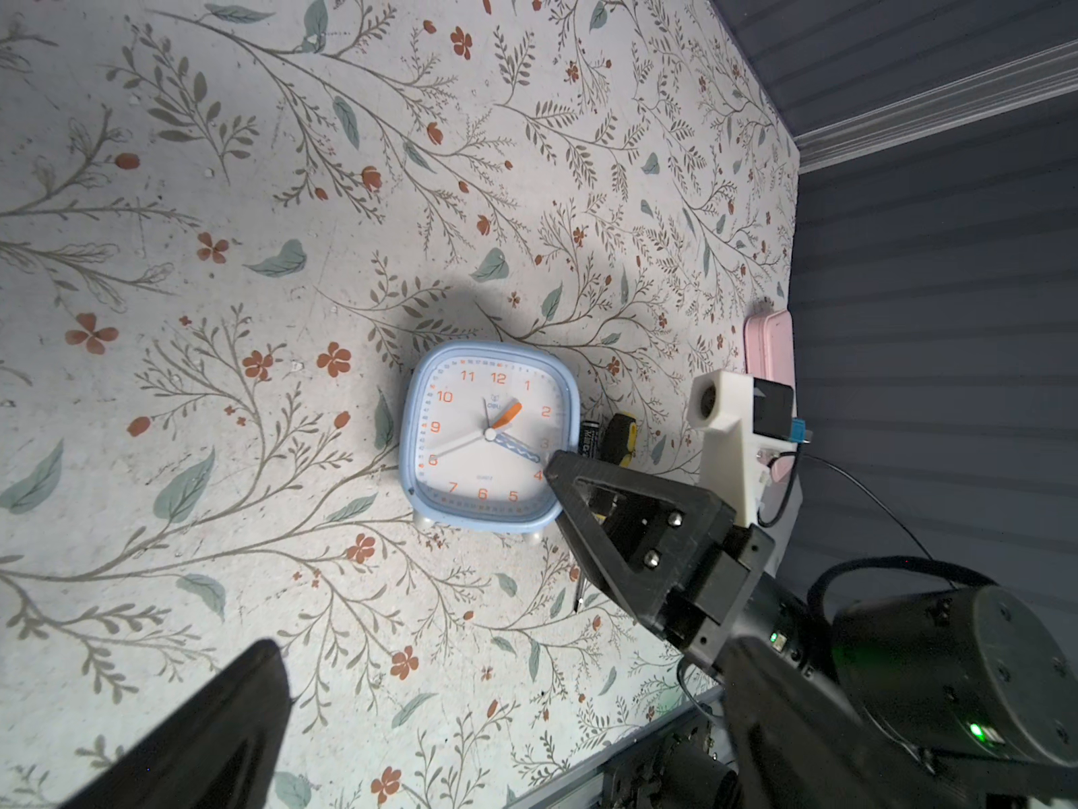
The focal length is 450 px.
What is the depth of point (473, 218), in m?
0.28
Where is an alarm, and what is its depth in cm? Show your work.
Location: (494, 408)
Opposite edges: (401, 431), (575, 443)
Apparent size = sqrt((575 - 401)^2 + (443 - 431)^2) = 174 px
Actual size ≈ 8.8 cm
Distance = focal length * actual size / apparent size = 450 * 8.8 / 174 = 22.8 cm
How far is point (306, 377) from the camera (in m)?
0.22
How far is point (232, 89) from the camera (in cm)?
19.6
